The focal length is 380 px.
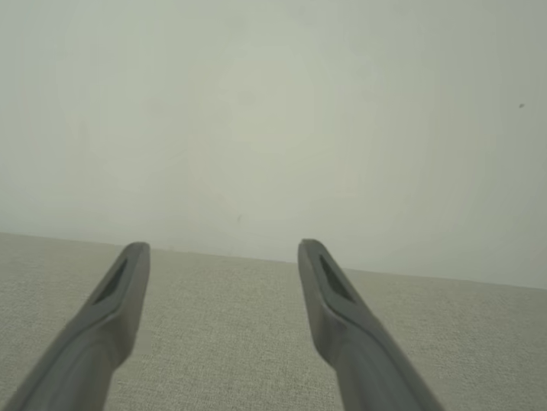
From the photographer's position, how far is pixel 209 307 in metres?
0.363

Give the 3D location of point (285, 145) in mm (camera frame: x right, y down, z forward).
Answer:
(17, -92, 592)

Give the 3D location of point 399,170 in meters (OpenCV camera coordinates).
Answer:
(0.186, -0.051, 0.584)

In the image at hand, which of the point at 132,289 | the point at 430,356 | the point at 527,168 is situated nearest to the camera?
the point at 132,289

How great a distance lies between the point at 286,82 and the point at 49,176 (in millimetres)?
453

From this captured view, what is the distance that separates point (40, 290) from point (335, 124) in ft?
1.471

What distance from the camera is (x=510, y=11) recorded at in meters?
0.512

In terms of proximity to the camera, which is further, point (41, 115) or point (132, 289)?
point (41, 115)

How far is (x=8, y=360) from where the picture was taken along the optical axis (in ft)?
0.883

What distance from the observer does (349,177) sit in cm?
59.5

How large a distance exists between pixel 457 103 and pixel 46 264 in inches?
22.83

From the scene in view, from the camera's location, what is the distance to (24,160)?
649mm

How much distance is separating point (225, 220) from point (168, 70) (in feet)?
0.827

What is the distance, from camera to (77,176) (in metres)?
0.646

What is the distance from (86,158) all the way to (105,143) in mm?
49

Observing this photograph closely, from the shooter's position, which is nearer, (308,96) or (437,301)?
(437,301)

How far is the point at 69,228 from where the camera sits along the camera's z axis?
67.7 centimetres

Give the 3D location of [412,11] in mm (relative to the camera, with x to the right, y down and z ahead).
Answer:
(178, -251, 525)

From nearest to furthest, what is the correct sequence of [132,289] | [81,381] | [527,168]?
[81,381]
[132,289]
[527,168]

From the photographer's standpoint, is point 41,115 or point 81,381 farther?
point 41,115

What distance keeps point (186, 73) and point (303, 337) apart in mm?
434

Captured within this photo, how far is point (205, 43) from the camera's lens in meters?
0.564

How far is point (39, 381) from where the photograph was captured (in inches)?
2.49
